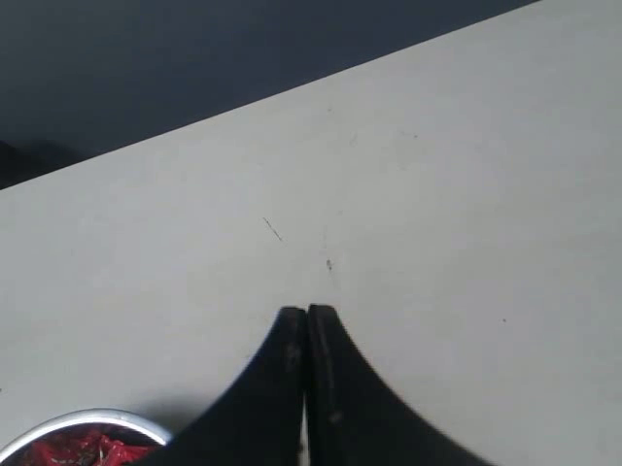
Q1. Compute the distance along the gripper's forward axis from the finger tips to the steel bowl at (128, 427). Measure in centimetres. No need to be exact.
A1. 13

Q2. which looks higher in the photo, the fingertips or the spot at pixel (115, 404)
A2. the fingertips

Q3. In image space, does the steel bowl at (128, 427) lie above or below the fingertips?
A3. below

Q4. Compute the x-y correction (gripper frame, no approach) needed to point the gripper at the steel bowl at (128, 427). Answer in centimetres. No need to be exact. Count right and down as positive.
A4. [-11, 15]

